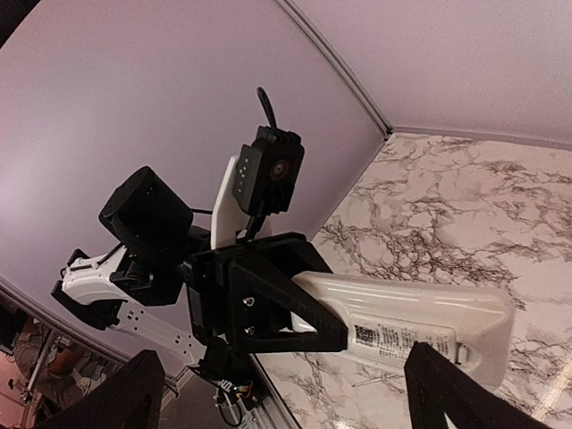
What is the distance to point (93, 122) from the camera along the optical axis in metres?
0.597

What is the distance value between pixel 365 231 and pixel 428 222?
15.5 centimetres

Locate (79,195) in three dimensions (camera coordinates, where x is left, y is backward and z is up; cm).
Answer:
(46.5, -61.7, 4.0)

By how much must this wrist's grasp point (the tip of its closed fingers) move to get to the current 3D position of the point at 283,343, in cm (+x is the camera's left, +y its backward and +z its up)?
(-0.1, -7.9, -2.7)

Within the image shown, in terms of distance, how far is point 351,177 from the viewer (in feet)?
2.841

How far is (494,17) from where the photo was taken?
0.357 meters

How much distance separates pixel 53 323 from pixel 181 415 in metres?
0.428

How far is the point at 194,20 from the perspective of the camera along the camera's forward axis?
63.4 centimetres

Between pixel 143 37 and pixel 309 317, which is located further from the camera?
pixel 143 37

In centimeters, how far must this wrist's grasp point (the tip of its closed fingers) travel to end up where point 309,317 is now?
6.6

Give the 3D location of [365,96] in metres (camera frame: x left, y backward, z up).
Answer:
(-0.259, -0.851, 0.343)

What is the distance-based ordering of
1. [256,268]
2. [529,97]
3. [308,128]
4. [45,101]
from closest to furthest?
1. [256,268]
2. [529,97]
3. [45,101]
4. [308,128]

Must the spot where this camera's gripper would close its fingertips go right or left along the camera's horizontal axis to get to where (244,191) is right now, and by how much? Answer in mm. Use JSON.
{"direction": "left", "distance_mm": 24}

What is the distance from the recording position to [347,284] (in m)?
0.155

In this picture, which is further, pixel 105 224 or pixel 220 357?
pixel 220 357

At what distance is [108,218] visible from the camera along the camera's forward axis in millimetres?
227

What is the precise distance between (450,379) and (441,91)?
719 millimetres

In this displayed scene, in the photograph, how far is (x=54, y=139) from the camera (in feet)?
1.849

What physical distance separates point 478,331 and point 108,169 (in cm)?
73.1

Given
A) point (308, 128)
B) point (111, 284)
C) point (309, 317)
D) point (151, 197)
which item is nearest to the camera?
point (309, 317)

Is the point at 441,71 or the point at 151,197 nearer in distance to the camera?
the point at 151,197

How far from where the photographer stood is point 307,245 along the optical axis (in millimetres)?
216

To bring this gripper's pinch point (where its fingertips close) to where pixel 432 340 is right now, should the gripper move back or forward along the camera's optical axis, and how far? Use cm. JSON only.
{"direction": "forward", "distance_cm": 1.8}

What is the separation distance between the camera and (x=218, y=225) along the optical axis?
0.208m

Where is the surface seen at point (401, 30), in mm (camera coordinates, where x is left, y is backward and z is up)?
(-264, -549, 390)

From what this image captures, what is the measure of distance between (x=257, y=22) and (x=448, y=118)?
21.47 inches

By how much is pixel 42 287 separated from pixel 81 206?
248mm
